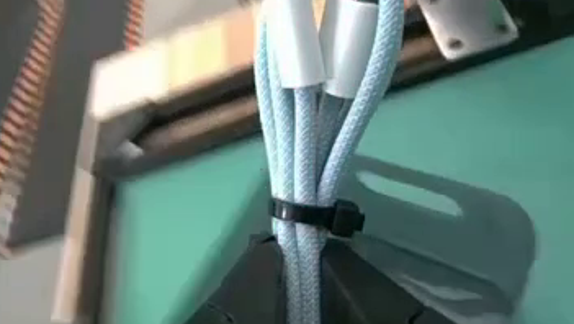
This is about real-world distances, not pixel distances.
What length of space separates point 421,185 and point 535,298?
0.280 feet

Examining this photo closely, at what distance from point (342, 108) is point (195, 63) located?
409 millimetres

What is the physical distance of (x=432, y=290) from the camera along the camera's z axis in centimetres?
29.7

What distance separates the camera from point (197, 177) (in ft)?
1.330

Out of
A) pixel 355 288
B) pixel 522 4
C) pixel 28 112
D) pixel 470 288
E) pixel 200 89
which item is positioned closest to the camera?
pixel 355 288

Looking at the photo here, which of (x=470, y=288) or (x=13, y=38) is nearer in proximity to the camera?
(x=470, y=288)

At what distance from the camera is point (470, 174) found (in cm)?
33.1

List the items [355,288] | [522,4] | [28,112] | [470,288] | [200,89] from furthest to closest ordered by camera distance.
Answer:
[28,112] → [200,89] → [522,4] → [470,288] → [355,288]

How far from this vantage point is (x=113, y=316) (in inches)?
14.17

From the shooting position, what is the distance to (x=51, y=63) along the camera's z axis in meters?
2.247

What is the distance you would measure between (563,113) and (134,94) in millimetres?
351

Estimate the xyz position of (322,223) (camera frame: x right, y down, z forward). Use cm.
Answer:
(0.6, 1.1, 9.6)

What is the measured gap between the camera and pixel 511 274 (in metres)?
0.254

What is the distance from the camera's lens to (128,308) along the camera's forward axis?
0.360 m

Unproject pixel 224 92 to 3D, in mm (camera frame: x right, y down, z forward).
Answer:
(-53, -59, 446)

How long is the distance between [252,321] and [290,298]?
0.081ft

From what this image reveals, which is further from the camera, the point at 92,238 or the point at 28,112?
the point at 28,112

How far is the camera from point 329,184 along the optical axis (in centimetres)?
9.7

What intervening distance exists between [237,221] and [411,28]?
0.635 ft

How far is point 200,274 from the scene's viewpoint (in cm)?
35.3

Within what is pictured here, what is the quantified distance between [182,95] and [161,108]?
22 mm

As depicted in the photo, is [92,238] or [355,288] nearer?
[355,288]

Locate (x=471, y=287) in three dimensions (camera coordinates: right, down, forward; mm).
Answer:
(97, 66, 284)
